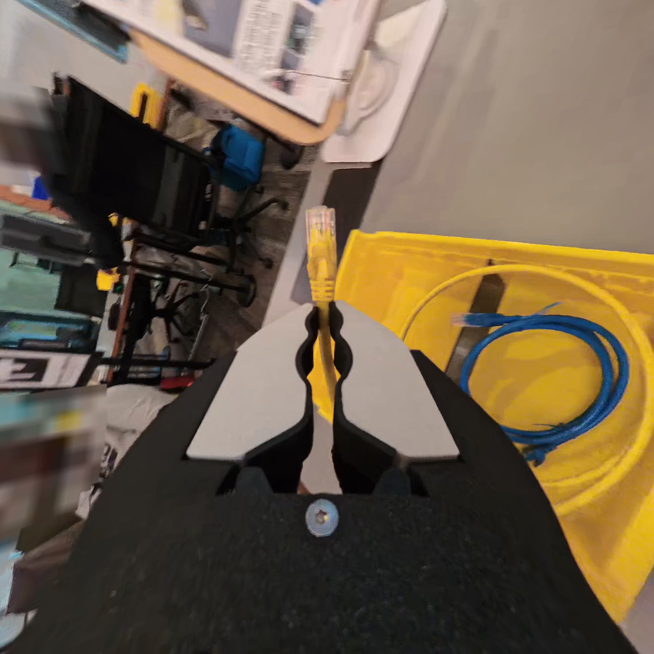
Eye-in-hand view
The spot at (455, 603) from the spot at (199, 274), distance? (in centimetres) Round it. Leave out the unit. 297
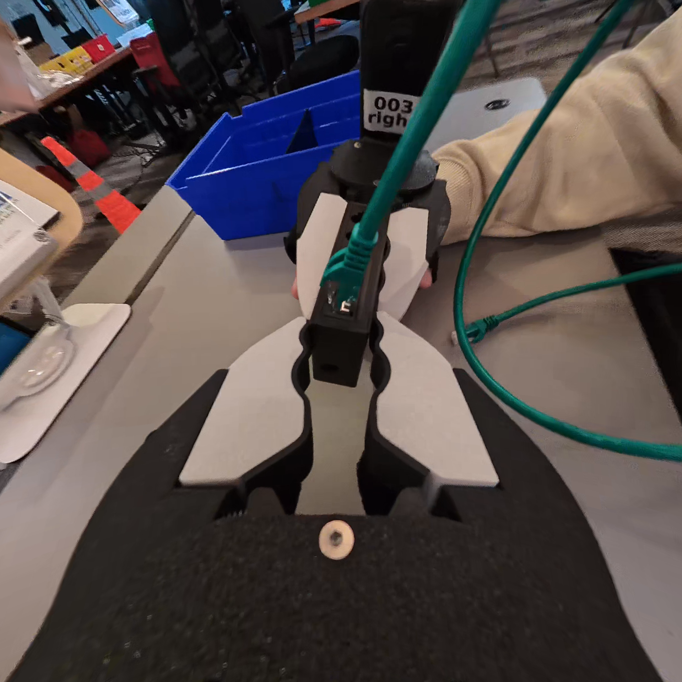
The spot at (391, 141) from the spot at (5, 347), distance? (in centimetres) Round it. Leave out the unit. 238
